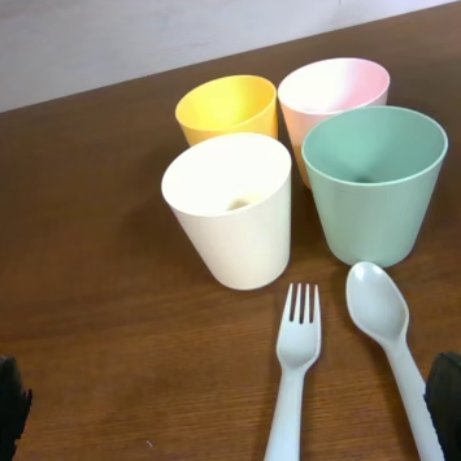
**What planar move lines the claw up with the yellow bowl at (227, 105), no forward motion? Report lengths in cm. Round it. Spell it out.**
Zero centimetres to the left; one centimetre up.

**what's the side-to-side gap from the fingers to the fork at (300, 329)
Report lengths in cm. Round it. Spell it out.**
Four centimetres to the right.

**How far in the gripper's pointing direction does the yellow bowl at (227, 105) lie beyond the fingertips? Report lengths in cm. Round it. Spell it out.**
Twenty-eight centimetres.

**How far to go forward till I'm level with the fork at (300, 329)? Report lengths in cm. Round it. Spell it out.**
Thirteen centimetres.

